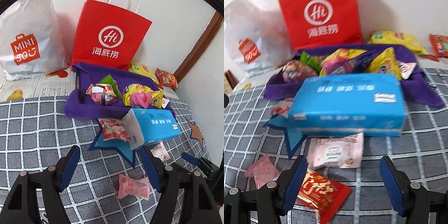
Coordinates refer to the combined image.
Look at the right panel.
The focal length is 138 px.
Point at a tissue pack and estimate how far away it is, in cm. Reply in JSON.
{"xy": [350, 102], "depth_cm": 16.9}
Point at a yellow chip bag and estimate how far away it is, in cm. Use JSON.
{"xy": [399, 40], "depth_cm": 35.0}
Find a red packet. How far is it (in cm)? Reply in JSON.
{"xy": [323, 194], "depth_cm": 13.4}
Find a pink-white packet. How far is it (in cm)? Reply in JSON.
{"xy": [336, 152], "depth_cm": 17.1}
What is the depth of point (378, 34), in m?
0.37
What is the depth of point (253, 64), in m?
0.39
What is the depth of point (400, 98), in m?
0.16
